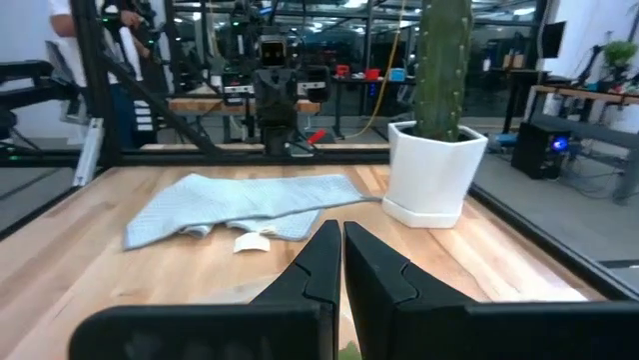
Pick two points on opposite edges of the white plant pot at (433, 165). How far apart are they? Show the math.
Real size ≈ 11.6 cm
Edge pixels: (391, 172), (471, 178)
Size in the image = √((471 − 391)² + (178 − 172)²) = 80 px
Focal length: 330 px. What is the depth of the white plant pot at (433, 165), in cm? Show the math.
Depth = focal length × real size ÷ size in the image = 330 × 11.6 ÷ 80 = 47.9 cm
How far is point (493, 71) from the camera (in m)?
4.129
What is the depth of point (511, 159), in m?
3.631
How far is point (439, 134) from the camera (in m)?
0.474
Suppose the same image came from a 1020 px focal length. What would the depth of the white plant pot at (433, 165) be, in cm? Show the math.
Depth = focal length × real size ÷ size in the image = 1020 × 11.6 ÷ 80 = 147.9 cm
